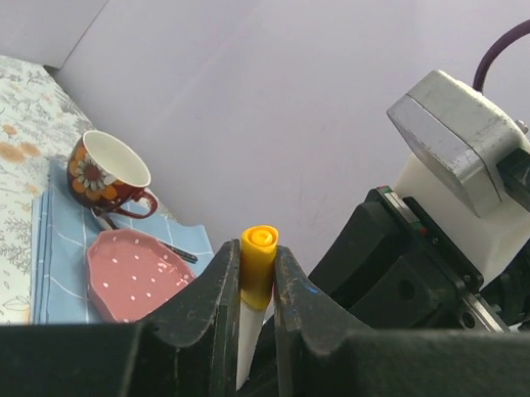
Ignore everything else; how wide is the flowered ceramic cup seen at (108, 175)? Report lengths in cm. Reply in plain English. The flowered ceramic cup seen at (108, 175) measures 13.0 cm across.
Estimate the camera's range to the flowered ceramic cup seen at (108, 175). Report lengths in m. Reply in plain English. The flowered ceramic cup seen at (108, 175) appears at a camera distance of 0.526 m.
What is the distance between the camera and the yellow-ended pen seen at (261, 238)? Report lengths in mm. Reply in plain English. From where the picture was taken, the yellow-ended pen seen at (261, 238) is about 134 mm away.
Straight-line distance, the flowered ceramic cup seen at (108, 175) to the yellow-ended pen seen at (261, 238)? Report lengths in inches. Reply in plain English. In the real scene, the flowered ceramic cup seen at (108, 175) and the yellow-ended pen seen at (261, 238) are separated by 17.4 in, point to point.
